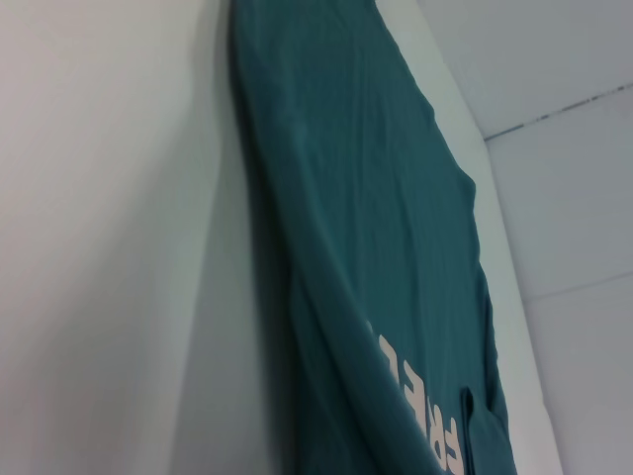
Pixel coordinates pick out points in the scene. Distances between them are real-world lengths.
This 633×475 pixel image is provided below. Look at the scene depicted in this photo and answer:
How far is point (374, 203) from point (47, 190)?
0.324 meters

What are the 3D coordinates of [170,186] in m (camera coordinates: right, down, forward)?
(-0.059, -0.023, 0.256)

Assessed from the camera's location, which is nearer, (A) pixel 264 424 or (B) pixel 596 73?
(A) pixel 264 424

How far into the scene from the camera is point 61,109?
0.212 m

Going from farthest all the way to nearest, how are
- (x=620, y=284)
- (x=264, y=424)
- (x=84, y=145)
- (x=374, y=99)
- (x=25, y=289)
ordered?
(x=620, y=284), (x=374, y=99), (x=264, y=424), (x=84, y=145), (x=25, y=289)

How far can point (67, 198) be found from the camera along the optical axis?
0.663 ft

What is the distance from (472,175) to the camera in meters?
0.996

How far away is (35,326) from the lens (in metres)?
0.176

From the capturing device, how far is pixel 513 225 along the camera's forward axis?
1.174 m

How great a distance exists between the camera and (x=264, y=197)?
1.072ft

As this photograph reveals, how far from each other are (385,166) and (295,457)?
331 millimetres

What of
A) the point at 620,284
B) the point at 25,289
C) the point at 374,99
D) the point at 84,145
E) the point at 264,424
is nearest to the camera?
the point at 25,289

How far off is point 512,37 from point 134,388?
104.1 centimetres

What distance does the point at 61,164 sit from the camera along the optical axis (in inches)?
8.05

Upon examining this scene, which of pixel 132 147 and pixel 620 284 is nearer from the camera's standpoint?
pixel 132 147

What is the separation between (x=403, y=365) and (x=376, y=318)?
0.152 ft

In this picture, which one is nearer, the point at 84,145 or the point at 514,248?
the point at 84,145

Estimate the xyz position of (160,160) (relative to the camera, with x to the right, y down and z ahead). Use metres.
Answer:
(-0.063, -0.034, 0.255)

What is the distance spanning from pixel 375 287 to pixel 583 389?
2.284 ft

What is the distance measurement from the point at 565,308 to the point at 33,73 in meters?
1.014

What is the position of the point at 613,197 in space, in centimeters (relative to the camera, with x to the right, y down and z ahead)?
(54.8, -7.9, 109.8)

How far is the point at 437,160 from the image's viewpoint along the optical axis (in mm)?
764

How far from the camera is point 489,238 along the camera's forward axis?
3.154 ft
